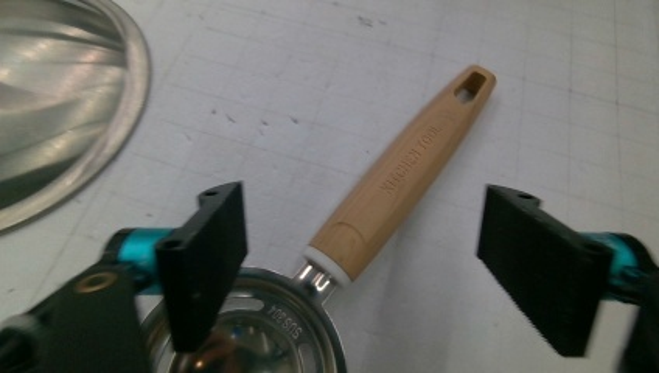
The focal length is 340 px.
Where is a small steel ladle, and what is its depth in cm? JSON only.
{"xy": [257, 333], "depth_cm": 11.7}
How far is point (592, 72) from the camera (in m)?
0.177
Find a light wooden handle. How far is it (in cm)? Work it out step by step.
Location: (403, 167)
Endpoints: (384, 152), (427, 187)
Size in pixels = sqrt((427 - 384)^2 + (187 - 152)^2) = 55 px
Real size: about 2.2 cm
Depth = focal length * real size / size in pixels = 340 * 2.2 / 55 = 13.6 cm
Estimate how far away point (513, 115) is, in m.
0.165
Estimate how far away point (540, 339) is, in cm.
12.7
